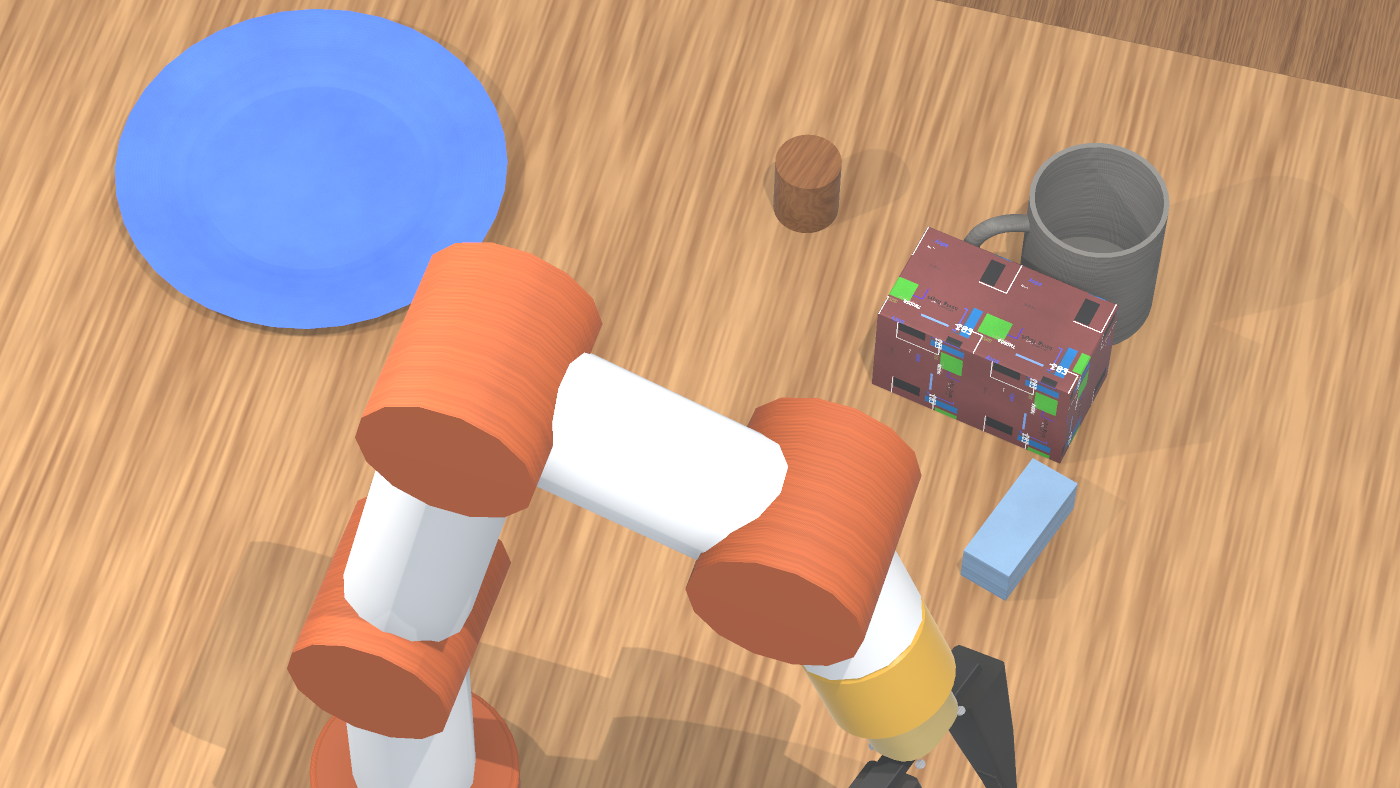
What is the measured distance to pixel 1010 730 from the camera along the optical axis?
2.12 metres

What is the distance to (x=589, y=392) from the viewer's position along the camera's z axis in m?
1.92

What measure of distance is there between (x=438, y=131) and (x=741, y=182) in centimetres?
18.0

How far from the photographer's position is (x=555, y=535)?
2400 mm

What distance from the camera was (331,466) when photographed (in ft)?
7.95

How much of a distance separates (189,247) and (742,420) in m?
0.34

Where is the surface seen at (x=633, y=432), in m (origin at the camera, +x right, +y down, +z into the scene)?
(-0.030, 0.017, 1.922)

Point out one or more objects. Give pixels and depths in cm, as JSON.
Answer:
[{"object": "block", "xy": [1018, 529], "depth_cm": 237.4}, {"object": "plate", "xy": [308, 167], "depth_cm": 252.6}]

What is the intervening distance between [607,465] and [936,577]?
0.50 meters

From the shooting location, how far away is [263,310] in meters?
2.46

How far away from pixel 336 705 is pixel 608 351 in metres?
0.39

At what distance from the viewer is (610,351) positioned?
246.5 centimetres

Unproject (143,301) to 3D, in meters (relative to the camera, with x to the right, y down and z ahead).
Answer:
(-0.319, -0.053, 2.480)

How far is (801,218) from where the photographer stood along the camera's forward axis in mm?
2499

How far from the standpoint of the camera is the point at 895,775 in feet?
6.78

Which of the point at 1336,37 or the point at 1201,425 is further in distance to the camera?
the point at 1336,37

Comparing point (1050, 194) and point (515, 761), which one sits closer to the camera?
point (515, 761)
